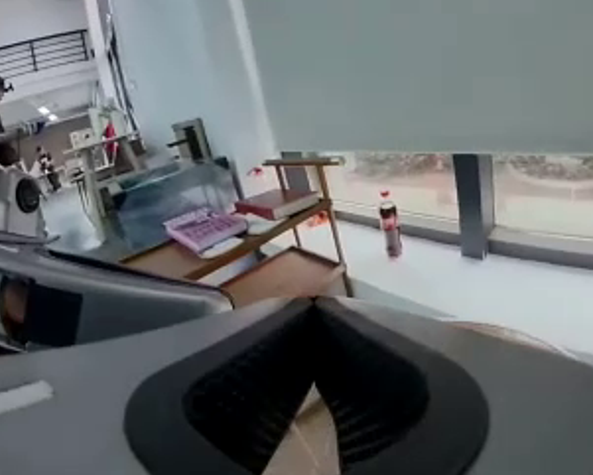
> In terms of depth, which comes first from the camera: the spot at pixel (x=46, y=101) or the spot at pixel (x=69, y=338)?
The spot at pixel (x=69, y=338) is in front.
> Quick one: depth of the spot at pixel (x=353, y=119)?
I'd say 92.9 cm.
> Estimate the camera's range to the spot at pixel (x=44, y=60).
Approximately 438.6 cm.
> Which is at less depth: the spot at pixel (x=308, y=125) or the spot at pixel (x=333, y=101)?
The spot at pixel (x=333, y=101) sits closer.
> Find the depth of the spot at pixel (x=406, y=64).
The camera is 67.6 cm from the spot at pixel (x=406, y=64).
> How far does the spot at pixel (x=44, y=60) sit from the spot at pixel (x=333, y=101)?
It's about 695.7 cm.
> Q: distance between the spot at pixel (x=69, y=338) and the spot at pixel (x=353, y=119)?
Best guess: 97.1 cm.
